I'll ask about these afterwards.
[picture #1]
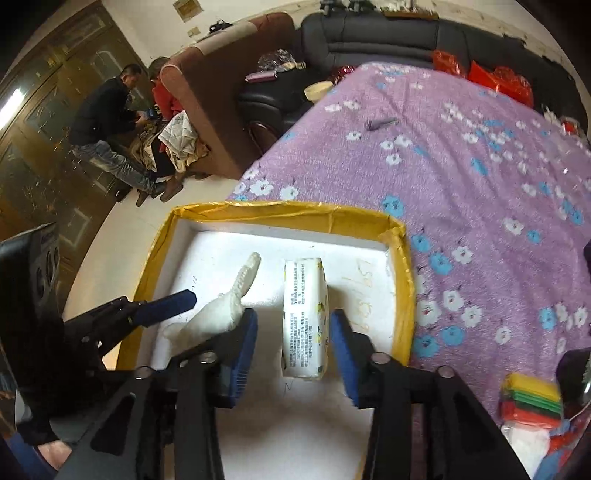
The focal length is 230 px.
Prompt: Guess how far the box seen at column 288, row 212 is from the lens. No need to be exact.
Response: About 188 millimetres

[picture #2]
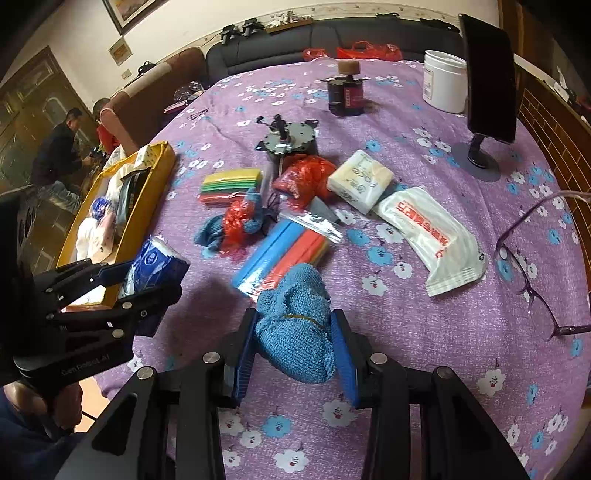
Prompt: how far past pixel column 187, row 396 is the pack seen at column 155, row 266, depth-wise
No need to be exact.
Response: About 95 millimetres

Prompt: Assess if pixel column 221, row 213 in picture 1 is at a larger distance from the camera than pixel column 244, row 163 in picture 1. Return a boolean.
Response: False

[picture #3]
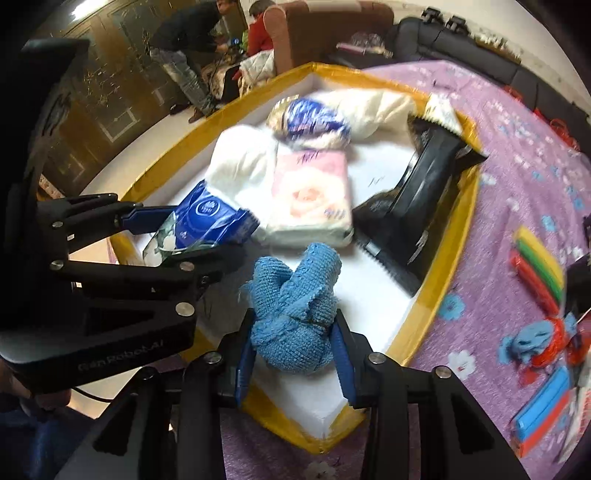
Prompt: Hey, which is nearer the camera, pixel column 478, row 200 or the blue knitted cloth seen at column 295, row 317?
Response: The blue knitted cloth seen at column 295, row 317

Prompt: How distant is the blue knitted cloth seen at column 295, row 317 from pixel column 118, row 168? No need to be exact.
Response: About 2752 millimetres

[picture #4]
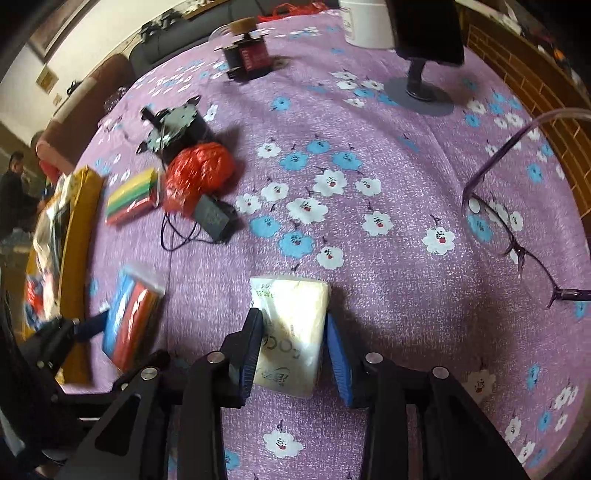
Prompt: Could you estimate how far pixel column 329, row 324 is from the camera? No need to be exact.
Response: About 107 millimetres

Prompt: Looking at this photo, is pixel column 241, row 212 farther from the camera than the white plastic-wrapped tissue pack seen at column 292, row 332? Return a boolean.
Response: True

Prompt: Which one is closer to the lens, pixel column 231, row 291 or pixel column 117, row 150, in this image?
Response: Pixel column 231, row 291

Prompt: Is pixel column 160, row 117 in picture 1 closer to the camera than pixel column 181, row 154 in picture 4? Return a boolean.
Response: False

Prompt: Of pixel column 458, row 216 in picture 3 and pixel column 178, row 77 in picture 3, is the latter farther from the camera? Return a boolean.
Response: True

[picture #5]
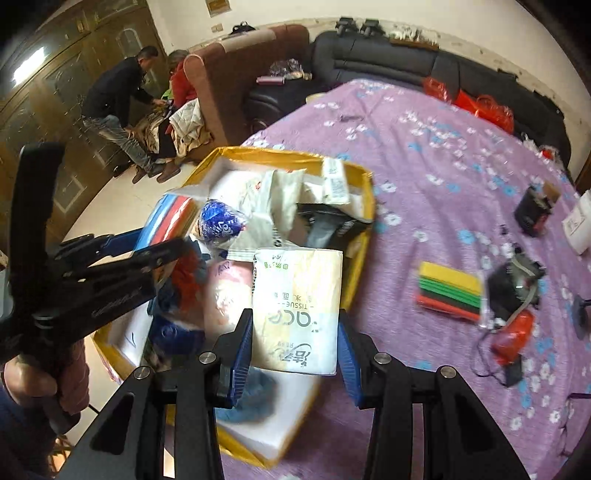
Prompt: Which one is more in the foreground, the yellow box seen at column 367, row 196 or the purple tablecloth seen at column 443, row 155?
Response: The yellow box

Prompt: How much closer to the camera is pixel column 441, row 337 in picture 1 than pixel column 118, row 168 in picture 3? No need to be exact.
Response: 1670 millimetres

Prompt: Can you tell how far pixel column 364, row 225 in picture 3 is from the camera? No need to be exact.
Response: About 144 millimetres

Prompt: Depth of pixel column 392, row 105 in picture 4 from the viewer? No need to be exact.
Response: About 174 millimetres

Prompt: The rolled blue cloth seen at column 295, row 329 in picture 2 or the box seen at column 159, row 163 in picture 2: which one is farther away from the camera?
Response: The box

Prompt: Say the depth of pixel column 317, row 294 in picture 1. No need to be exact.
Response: About 131 millimetres

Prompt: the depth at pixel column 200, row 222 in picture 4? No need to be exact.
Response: About 160 millimetres

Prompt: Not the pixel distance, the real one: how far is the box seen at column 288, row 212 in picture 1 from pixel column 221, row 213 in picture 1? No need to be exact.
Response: About 68 millimetres

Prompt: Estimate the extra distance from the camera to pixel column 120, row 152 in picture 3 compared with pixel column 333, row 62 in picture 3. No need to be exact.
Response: About 1105 millimetres

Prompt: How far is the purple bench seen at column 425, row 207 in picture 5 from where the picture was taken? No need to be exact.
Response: About 258 millimetres

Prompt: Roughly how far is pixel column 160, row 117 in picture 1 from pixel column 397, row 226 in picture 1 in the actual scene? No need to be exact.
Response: About 2270 millimetres

